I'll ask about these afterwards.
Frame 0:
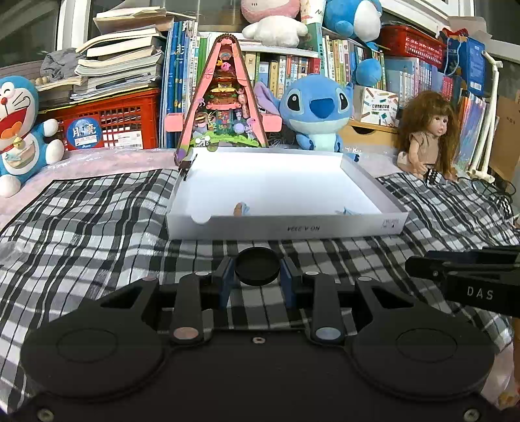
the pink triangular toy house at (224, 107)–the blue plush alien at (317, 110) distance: 17 cm
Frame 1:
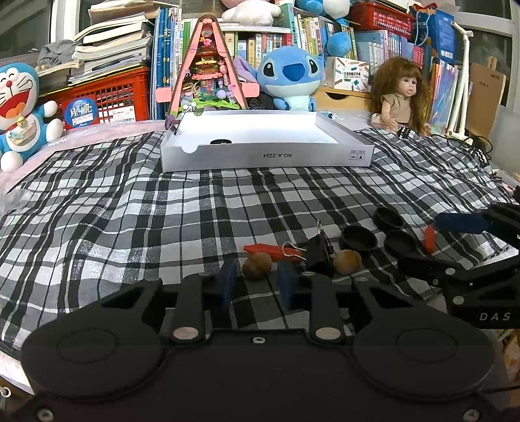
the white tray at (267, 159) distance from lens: 30 cm
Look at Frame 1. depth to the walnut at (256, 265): 17 cm
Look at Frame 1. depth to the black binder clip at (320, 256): 17 cm
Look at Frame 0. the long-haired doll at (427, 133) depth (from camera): 48 cm
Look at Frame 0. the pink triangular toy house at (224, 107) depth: 41 cm
